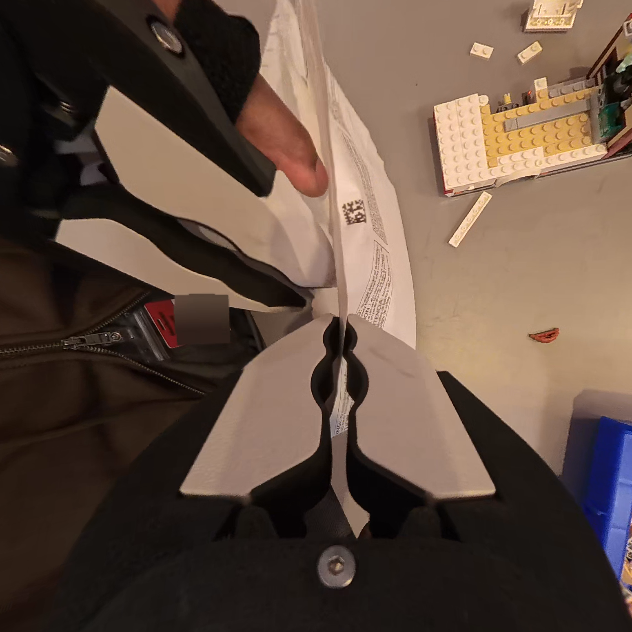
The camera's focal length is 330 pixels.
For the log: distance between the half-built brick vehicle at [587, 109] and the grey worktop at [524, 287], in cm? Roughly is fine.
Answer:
About 13 cm.
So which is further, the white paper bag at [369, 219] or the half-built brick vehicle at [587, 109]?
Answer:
The half-built brick vehicle.
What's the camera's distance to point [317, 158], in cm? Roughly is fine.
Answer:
About 13 cm.
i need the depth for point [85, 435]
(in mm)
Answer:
About 250 mm.
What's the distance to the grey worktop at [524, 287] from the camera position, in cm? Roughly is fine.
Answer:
About 26 cm.
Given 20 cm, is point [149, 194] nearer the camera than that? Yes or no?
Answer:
Yes.
